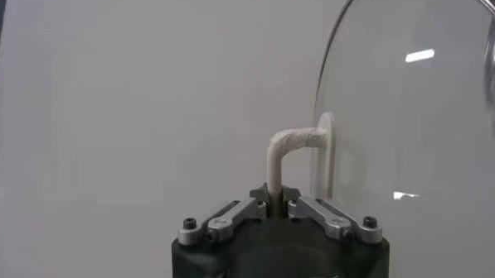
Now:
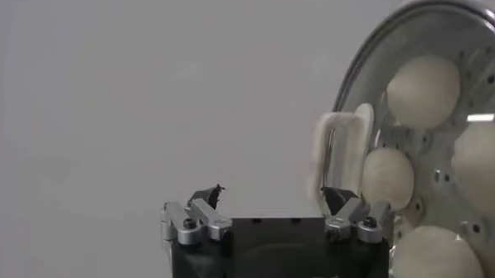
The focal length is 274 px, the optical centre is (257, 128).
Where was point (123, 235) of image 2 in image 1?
[248, 182]
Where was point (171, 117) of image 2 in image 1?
[289, 69]
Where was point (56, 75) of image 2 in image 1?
[190, 41]
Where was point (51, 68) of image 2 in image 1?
[186, 35]
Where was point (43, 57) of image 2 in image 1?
[180, 27]
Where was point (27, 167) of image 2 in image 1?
[171, 120]
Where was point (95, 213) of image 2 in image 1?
[224, 160]
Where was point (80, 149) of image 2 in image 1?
[210, 103]
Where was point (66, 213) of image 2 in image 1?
[200, 160]
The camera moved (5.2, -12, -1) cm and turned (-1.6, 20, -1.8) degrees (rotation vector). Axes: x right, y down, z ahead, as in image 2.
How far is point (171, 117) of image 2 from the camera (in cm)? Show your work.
Match in image 1: (289, 69)
Lens distortion: small
Without the rotation = (289, 69) rotated by (1.6, -20, 1.8) degrees = (194, 59)
Disparity in y = 59 - 117 = -58 px
Pixels from centre = 59 - 128 = -69 px
Depth = (focal length * move down - pixels from centre * move ahead) / disparity = (274 * (-12) - (-69) * (-1)) / (-58) = (-3288 - 69) / (-58) = -3357 / (-58) = 57.9 cm
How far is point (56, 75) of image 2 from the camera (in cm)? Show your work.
Match in image 1: (190, 41)
Lens distortion: small
Without the rotation = (190, 41) rotated by (1.6, -20, 1.8) degrees = (76, 13)
Disparity in y = 13 - 75 = -62 px
Pixels from centre = 13 - 128 = -115 px
Depth = (focal length * move down - pixels from centre * move ahead) / disparity = (274 * (-12) - (-115) * (-1)) / (-62) = (-3288 - 115) / (-62) = -3403 / (-62) = 54.9 cm
